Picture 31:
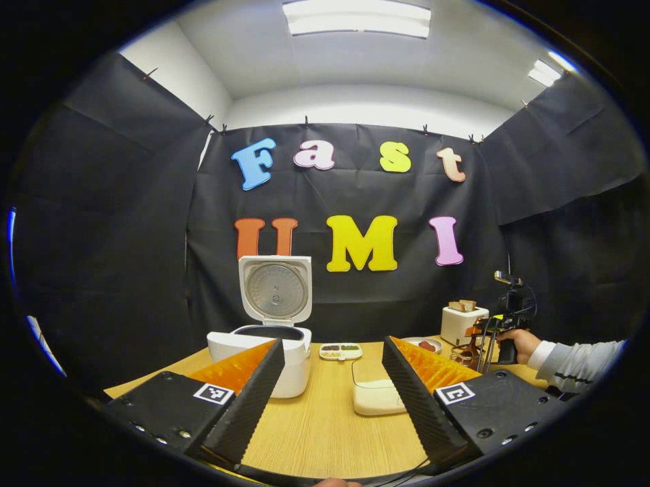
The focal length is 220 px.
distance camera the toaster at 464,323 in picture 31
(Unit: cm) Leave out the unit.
59.4
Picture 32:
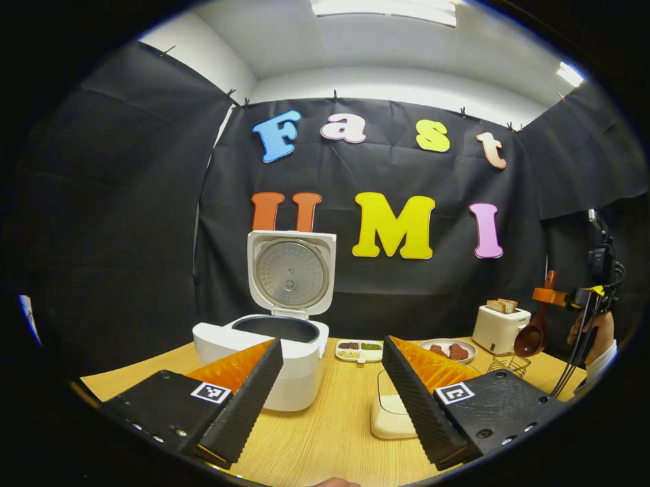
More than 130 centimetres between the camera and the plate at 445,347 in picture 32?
no
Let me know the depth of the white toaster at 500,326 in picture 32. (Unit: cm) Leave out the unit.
44.7
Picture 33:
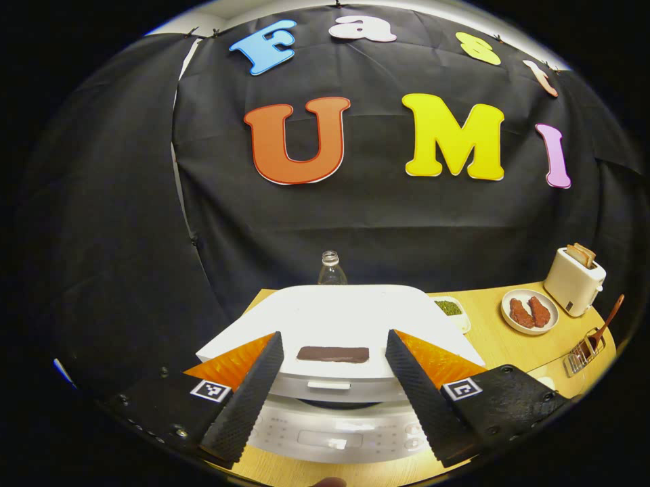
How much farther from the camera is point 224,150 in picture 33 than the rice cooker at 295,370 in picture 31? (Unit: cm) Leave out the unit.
16.5
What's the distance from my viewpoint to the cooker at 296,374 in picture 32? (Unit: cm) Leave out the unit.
27.9
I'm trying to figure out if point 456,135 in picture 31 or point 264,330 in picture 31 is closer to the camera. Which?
point 264,330 in picture 31
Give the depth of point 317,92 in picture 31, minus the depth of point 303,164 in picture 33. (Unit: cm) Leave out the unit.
128.2
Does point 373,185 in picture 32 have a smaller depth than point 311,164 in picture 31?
yes
